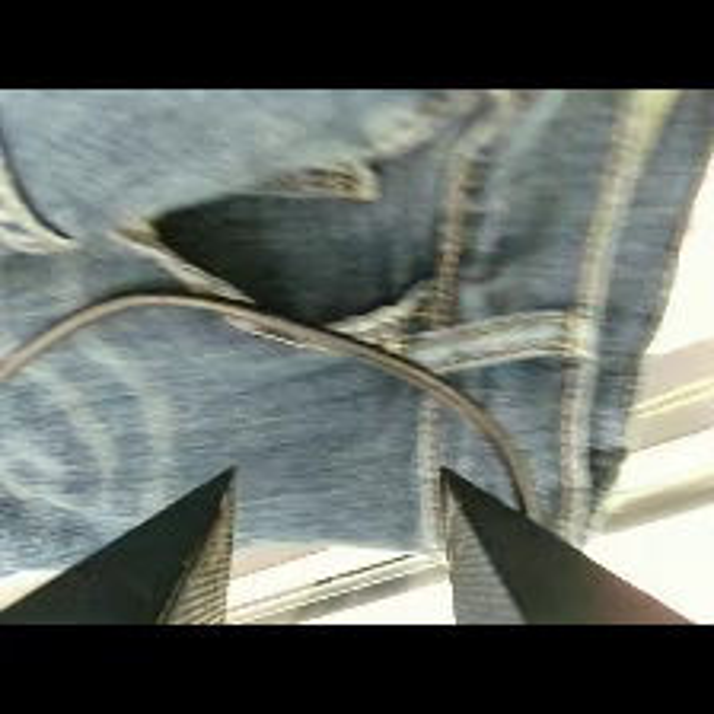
Estimate depth: the spot at pixel (x=100, y=294). That's 19.0 centimeters.
What's the distance from my viewpoint to the spot at pixel (x=100, y=482)? The spot at pixel (x=100, y=482) sits about 22.3 centimeters away.
Is the spot at pixel (x=651, y=243) or is the spot at pixel (x=202, y=415) the farther one from the camera? The spot at pixel (x=202, y=415) is the farther one.
I'd like the distance from the camera to the spot at pixel (x=674, y=514). Depth: 23.4 centimeters.
Is the camera more than 8 centimeters away from the spot at pixel (x=562, y=374)? Yes or no? Yes.
